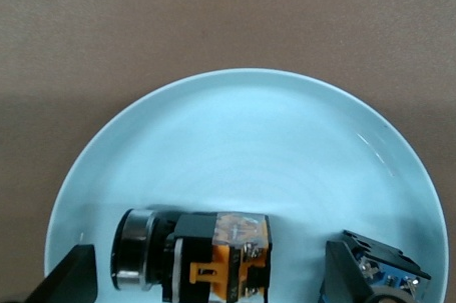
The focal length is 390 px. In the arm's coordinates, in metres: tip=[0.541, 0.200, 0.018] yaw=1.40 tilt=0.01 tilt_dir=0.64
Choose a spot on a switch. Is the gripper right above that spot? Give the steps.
Switch: at (194, 258)
Spot straight below the gripper: (213, 250)
Offset right in the image: about -0.007 m
Offset up in the image: about 0.000 m
Image right, in the arm's axes = (cos(yaw), sin(yaw)) = (cos(1.40), sin(1.40)) = (0.170, 0.985)
Image up, in the arm's axes = (-sin(yaw), cos(yaw)) = (-0.985, 0.170)
Move = offset right * image right + offset up * image up = -0.007 * (0.170, 0.985) + 0.000 * (-0.985, 0.170) = (-0.001, -0.007) m
Goal = tip + move = (0.541, 0.200) + (-0.001, -0.007) = (0.540, 0.193) m
Length of the move = sqrt((-0.001)^2 + (-0.007)^2) = 0.007 m
Lined up (within 0.02 m)? 0.007 < 0.02, so yes
